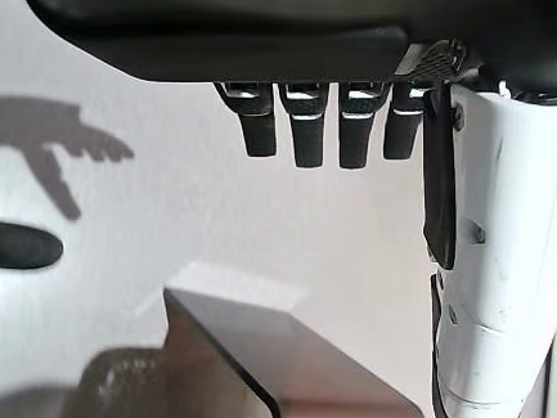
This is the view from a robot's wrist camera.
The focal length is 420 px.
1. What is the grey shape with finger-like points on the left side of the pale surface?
A shadow of a robot hand
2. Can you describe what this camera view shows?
A black robotic hand with several dark fingers hangs down from the top, next to a white arm-like part on the right. Below it, a dark, angular object with a shiny face rests on a pale surface. Strong light casts a shadow of a hand on the left.
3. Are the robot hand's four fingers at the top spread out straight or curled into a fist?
Straight, not in a fist
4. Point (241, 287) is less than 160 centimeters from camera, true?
yes
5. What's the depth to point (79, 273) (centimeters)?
Estimated at 54.0 centimeters.
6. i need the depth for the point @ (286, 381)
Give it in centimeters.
I'd say 41.9 centimeters.
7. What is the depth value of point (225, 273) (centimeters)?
About 66.9 centimeters from the camera.
